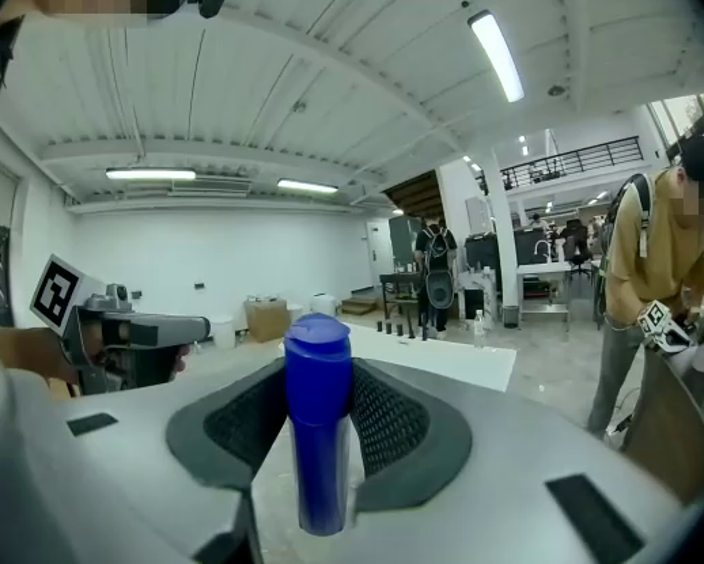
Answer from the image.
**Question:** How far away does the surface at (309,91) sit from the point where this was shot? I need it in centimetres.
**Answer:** Looks like 150.4 cm.

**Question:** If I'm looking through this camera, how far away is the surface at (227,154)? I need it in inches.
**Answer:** Roughly 78.6 in.

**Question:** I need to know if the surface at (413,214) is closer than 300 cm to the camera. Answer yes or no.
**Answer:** No.

